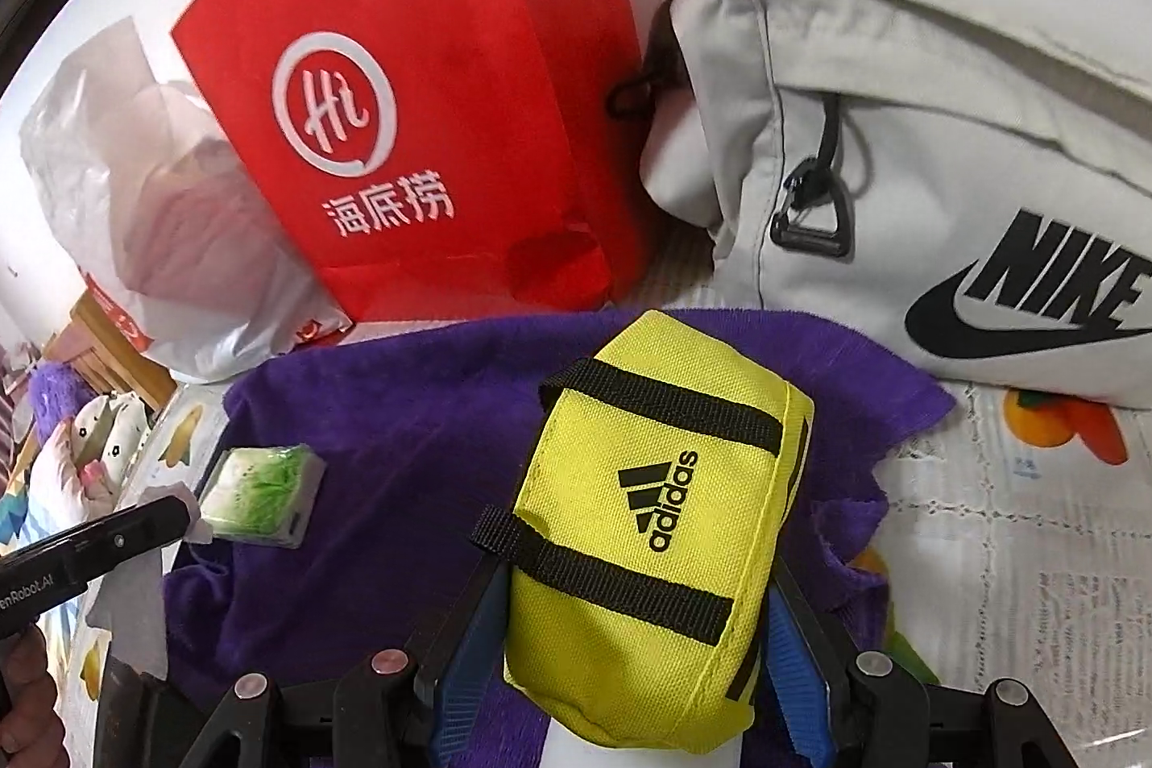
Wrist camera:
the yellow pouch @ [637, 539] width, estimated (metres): 0.06
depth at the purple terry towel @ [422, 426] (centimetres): 24
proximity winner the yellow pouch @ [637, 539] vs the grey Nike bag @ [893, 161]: yellow pouch
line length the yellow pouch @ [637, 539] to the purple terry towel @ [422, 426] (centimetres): 17
